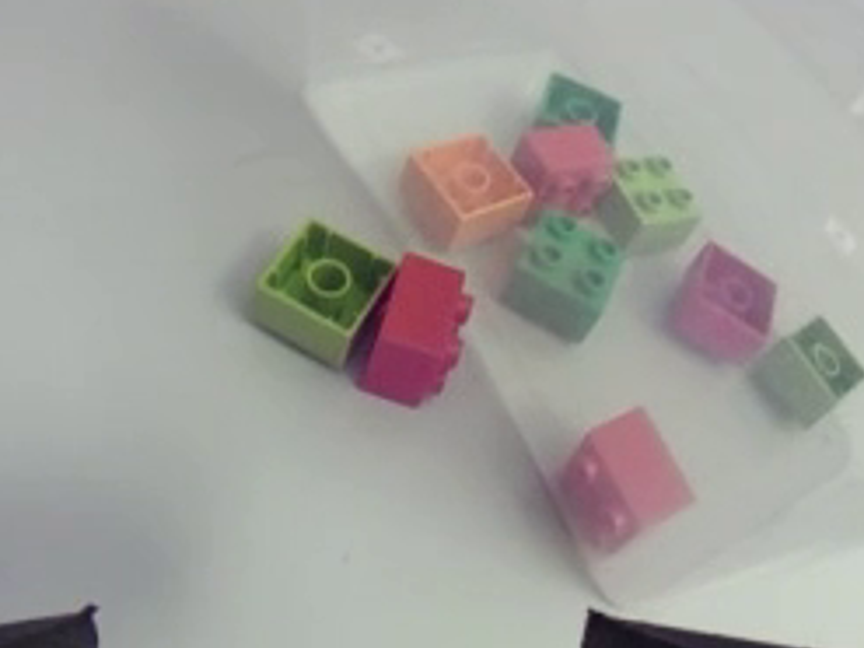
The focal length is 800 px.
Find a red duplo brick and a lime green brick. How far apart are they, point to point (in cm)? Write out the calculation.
Red duplo brick: at (432, 306), depth ≈ 22.2 cm
Lime green brick: at (323, 281), depth ≈ 23.8 cm
Offset across the image ≈ 3.3 cm
Depth offset = 23.8 - 22.2 = 1.6 cm
Distance = √(offset across the image² + depth offset²) = √(3.3² + 1.6²) = 3.7 cm
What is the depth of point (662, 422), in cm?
19.0
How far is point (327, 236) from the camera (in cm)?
23.9
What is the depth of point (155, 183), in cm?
26.5
